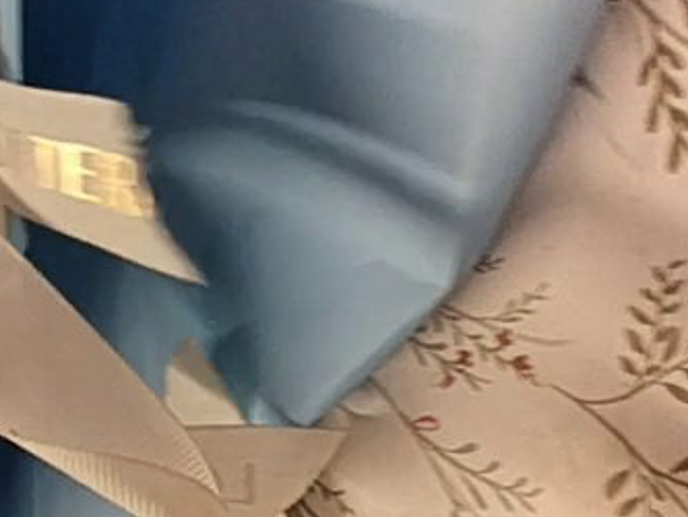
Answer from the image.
how far away is point <647, 83> from the camera in this shot
I need it in centimeters.
Answer:
It's about 13 cm away.
Work out how far point <647, 83> is from point <259, 245>. I need it in centimeters.
Answer:
Approximately 9 cm.
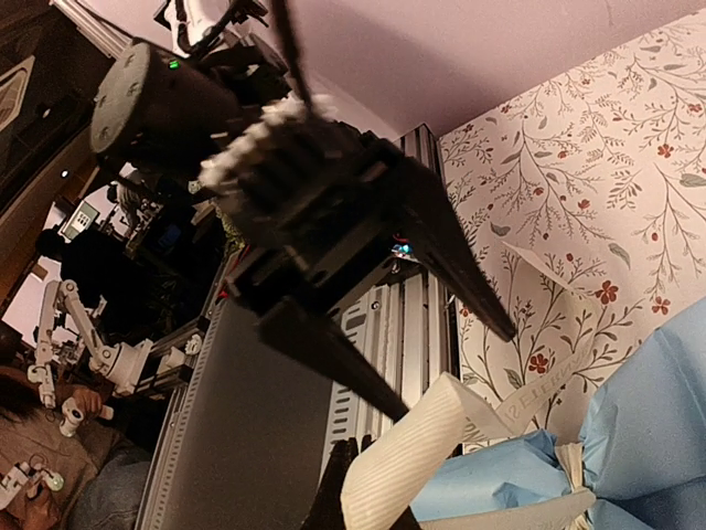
how far away is point <223, 193> from the camera in this shot
I need it in centimeters.
Answer:
It's about 8 cm away.
Work out how far point <221, 417> is from point <158, 218>. I need it in centimeters.
Answer:
Approximately 314 cm.
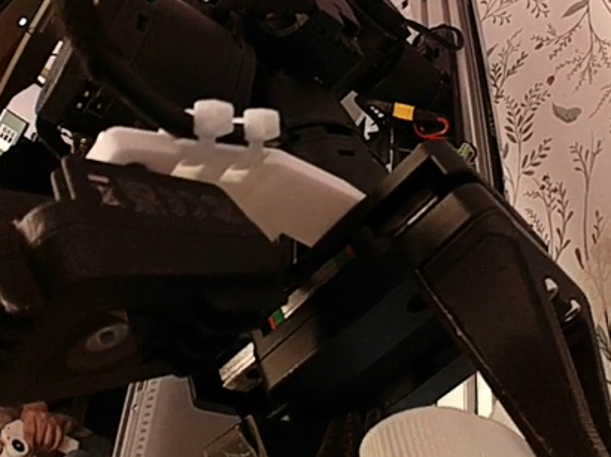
how far away is point <169, 340> from the camera in this shot
I need it in centimeters.
Answer:
It's about 9 cm away.
Work out how far point <404, 262> is from point <218, 29>. I need it in centimeters.
Answer:
Approximately 10 cm.
